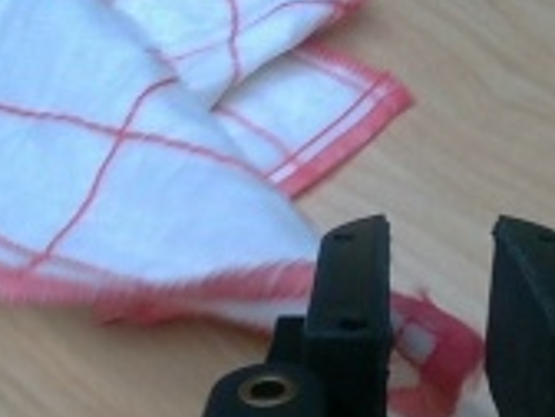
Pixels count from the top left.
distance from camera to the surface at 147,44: 230 millimetres
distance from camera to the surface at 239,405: 70 millimetres
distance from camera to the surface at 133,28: 237 millimetres
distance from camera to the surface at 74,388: 174 millimetres
